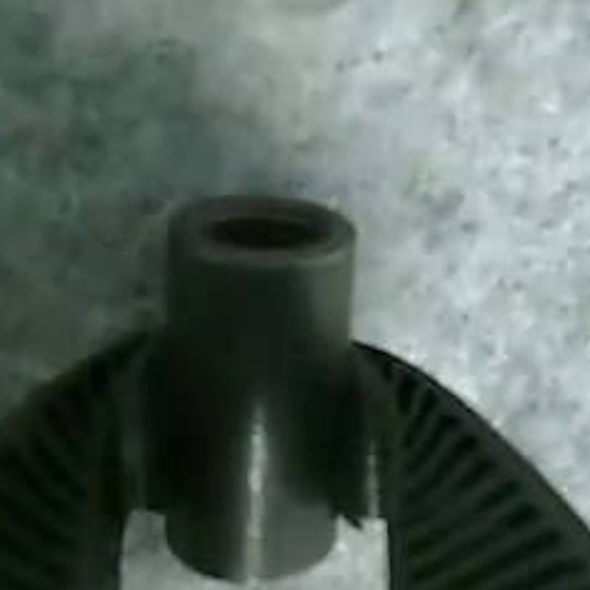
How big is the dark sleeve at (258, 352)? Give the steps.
Actual size ≈ 3.7 cm
Edge pixels: (258, 196), (258, 578)
Size in the image = 578 − 196 = 382 px
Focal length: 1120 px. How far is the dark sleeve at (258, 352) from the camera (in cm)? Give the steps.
Depth = focal length × actual size / size in the image = 1120 × 3.7 / 382 = 10.8 cm
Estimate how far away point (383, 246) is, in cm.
13.2
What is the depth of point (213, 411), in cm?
10.5
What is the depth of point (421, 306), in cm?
13.3
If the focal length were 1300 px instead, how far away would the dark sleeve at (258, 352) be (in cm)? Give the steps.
Depth = focal length × actual size / size in the image = 1300 × 3.7 / 382 = 12.6 cm
